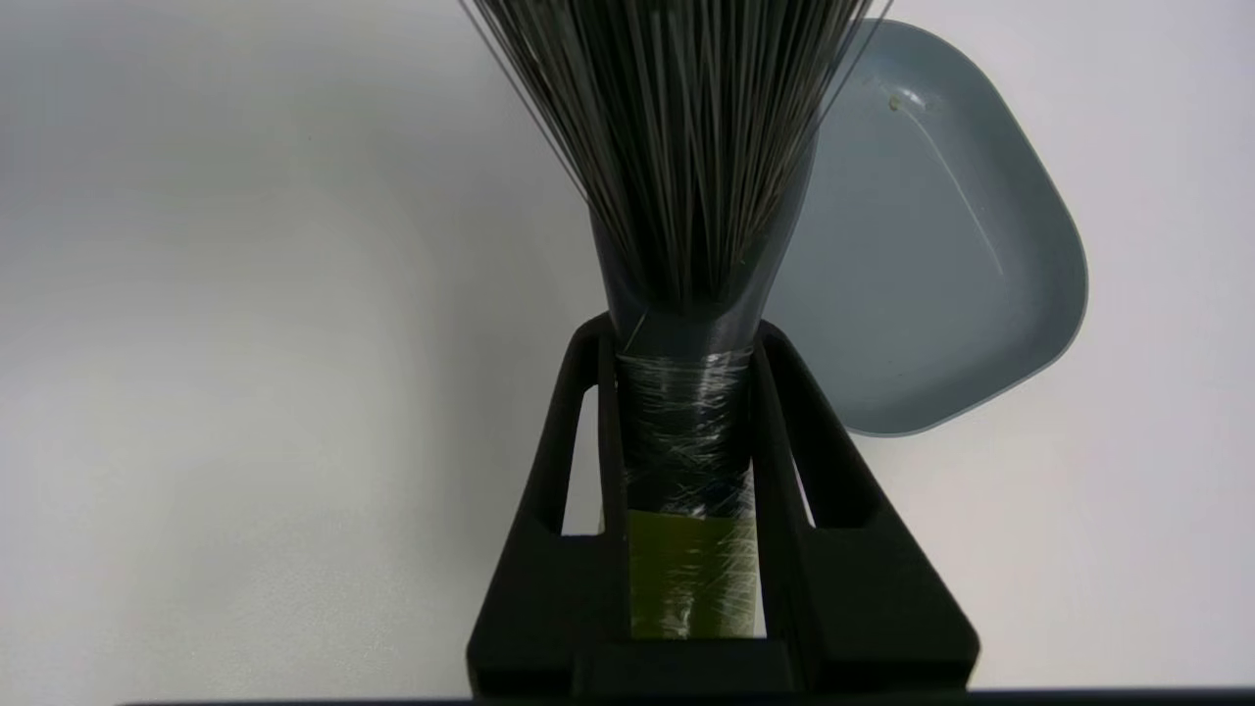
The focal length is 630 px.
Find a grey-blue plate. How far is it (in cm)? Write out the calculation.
Location: (926, 305)
Edge pixels: (828, 117), (997, 393)
Span in pixels = √((997 − 828)² + (393 − 117)²) = 324 px
Actual span ≈ 11.4 cm
Depth = focal length × actual span ÷ span in pixels = 630 × 11.4 ÷ 324 = 22.2 cm
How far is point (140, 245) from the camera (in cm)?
16.9
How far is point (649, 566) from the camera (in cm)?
10.5
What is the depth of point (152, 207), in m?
0.17
